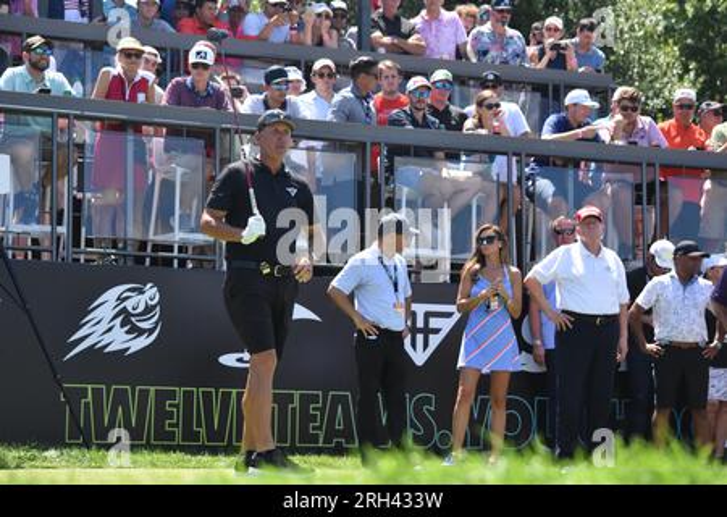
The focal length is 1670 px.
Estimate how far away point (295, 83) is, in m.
15.44
